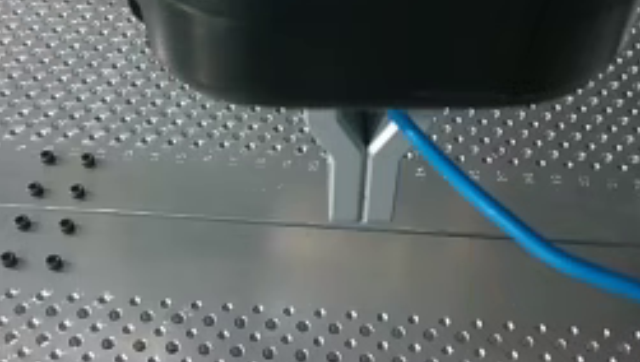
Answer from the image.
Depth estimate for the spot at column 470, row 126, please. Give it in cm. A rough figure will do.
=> 61 cm.
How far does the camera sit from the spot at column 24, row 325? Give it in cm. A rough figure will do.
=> 49 cm.
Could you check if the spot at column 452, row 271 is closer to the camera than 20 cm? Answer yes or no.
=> No.
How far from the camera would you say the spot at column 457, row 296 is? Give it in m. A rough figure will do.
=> 0.51 m.
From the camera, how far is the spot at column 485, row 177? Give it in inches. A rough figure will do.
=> 23 in.
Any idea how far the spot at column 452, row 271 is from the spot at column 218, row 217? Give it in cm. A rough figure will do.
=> 17 cm.
